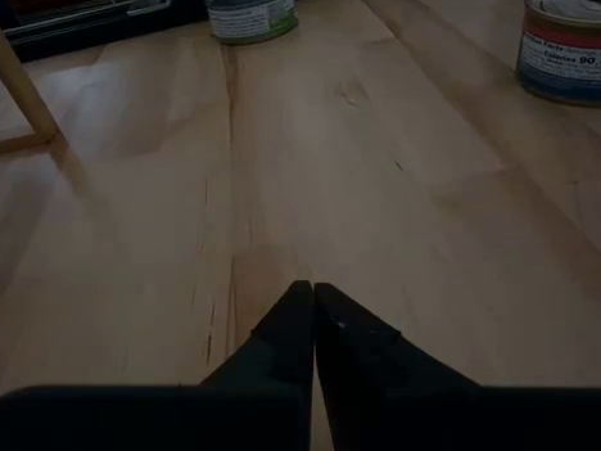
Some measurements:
Question: Depth reading at pixel 98,136, in inches? Tell me briefly.
Answer: Depth: 11.3 inches.

Question: Report the depth difference of pixel 200,44 with respect to pixel 135,332. (Unit: inches) Tell me briefly.
Answer: by 9.4 inches

Question: What is the distance between the camera and pixel 184,362, in inches? Answer in a sentence.
Answer: I'd estimate 5.7 inches.

Question: Estimate, in the real 3D scene, the distance from pixel 361,71 to pixel 200,44. (Unit: inches) Tell me briefly.
Answer: Best guess: 7.2 inches.

Question: What's the length of the vector from pixel 184,362 to pixel 324,238, in inches? Tell me briefly.
Answer: Somewhere around 3.0 inches.

